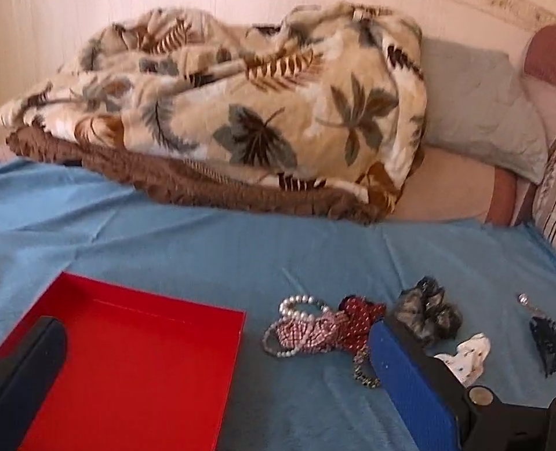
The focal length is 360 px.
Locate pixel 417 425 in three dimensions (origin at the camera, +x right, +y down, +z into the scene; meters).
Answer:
(0.038, 0.051, 0.077)

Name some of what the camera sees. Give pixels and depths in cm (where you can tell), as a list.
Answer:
- red tray (130, 384): 31.3 cm
- pink beaded strand (306, 334)

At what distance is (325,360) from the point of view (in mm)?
387

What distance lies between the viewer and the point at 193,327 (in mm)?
396

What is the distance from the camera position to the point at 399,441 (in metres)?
0.300

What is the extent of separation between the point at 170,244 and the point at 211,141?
0.185 meters

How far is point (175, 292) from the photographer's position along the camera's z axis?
0.444 meters

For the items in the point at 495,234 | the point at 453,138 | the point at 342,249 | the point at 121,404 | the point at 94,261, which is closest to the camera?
the point at 121,404

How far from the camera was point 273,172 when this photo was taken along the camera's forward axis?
2.048 feet

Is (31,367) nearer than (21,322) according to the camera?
Yes

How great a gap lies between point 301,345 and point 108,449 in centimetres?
22.5

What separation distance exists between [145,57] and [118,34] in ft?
0.464

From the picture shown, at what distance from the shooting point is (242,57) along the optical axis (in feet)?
2.265

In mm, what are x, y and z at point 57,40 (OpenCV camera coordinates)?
(-619, -547, 787)

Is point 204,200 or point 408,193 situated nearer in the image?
point 204,200

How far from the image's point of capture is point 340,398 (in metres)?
0.344

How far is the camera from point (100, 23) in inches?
30.42

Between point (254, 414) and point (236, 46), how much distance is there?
746mm
